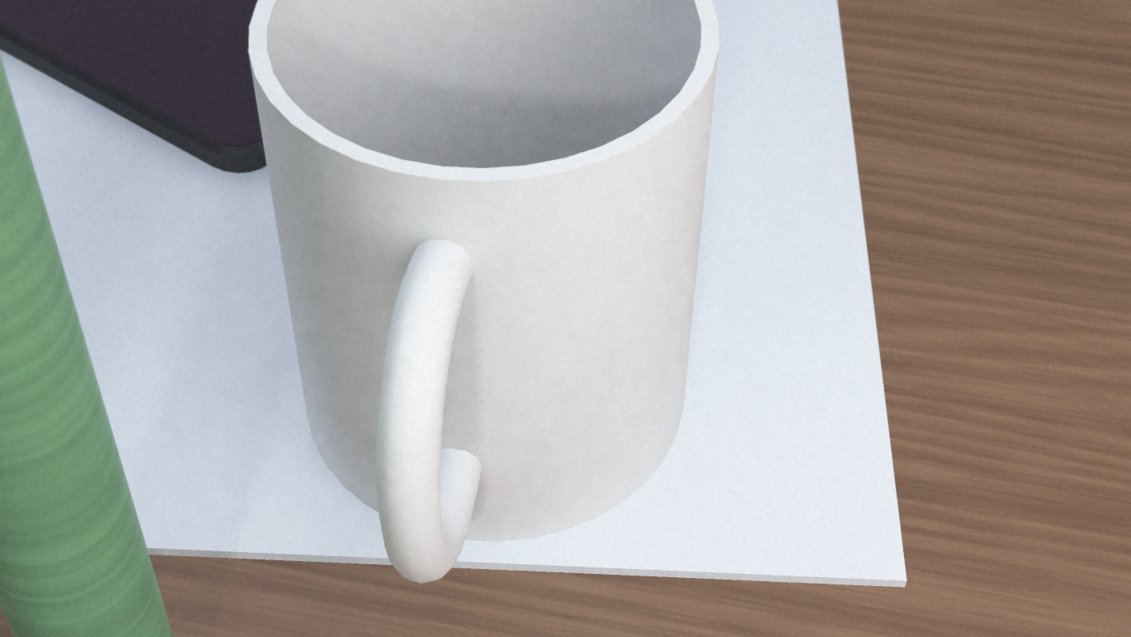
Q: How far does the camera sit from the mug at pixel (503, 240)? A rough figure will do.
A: 0.26 meters
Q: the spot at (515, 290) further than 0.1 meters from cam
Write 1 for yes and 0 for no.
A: 1
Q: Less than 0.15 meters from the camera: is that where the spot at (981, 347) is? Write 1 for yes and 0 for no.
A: 0
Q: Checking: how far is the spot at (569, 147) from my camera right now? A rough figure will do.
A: 0.34 meters
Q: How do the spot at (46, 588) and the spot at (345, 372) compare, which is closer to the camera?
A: the spot at (46, 588)
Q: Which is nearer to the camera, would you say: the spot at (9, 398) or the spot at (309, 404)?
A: the spot at (9, 398)
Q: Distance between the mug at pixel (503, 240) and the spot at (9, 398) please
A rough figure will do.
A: 0.08 meters
